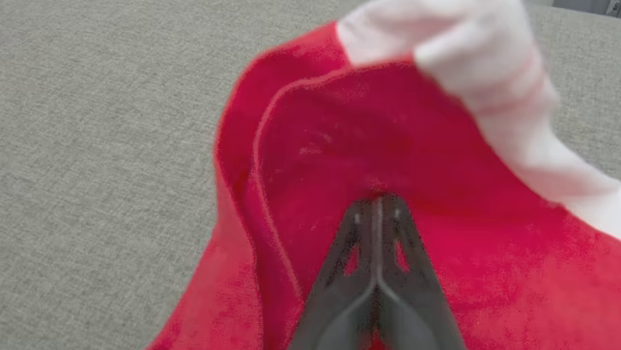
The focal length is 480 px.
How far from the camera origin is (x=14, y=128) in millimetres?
225

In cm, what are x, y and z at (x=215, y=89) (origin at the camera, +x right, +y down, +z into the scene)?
(-4.2, -3.9, 22.1)

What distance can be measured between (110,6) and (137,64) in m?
0.07

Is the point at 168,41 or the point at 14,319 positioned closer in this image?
the point at 14,319

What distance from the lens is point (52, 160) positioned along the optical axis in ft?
0.68

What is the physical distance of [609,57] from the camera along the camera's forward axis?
210 mm

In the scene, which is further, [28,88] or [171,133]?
[28,88]

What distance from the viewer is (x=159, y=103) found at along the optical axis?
0.22 m

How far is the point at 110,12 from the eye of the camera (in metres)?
0.28

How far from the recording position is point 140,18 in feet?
0.89

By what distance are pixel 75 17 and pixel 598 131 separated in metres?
0.28

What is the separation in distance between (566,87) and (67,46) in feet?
0.82

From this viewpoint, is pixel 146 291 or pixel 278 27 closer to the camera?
pixel 146 291

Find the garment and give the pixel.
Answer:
[524, 324]

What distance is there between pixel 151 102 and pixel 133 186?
0.160 feet

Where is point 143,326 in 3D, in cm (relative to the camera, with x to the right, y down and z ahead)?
(-5.1, 4.6, 15.3)

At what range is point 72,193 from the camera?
193mm

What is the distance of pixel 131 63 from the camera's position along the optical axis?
244 millimetres
